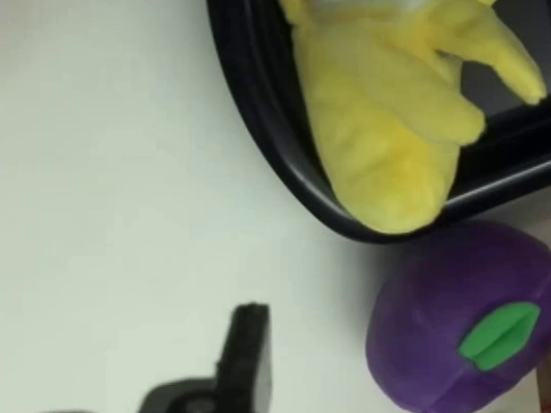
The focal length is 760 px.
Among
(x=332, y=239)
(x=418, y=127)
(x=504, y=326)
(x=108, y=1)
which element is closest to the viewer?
(x=418, y=127)

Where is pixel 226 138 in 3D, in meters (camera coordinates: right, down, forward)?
(-0.019, -0.027, 0.305)

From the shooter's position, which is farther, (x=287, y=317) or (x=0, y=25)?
(x=287, y=317)

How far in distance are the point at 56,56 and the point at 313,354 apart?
16.2 cm

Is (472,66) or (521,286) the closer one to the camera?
(521,286)

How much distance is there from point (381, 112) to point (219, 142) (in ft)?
0.28

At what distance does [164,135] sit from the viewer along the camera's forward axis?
0.997 ft

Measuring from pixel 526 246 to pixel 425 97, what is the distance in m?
0.09

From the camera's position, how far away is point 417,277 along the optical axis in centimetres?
27.9

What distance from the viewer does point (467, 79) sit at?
0.983 feet

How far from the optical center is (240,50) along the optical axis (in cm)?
26.6

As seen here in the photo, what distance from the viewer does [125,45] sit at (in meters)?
0.29

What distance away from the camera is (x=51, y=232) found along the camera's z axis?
0.31 m

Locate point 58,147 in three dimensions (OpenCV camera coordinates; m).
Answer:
(-0.084, -0.023, 0.303)

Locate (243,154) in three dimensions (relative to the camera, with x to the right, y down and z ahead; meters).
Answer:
(-0.013, -0.021, 0.308)

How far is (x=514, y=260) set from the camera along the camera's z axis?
27.0cm

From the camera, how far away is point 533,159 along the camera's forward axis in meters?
0.29

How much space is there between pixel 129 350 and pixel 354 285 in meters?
0.10

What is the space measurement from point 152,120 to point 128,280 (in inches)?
2.70

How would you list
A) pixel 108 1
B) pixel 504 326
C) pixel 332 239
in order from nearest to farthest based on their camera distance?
pixel 504 326 → pixel 108 1 → pixel 332 239

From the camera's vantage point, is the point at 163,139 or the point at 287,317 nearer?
the point at 163,139

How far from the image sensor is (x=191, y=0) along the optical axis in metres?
0.29

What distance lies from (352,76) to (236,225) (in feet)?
0.32
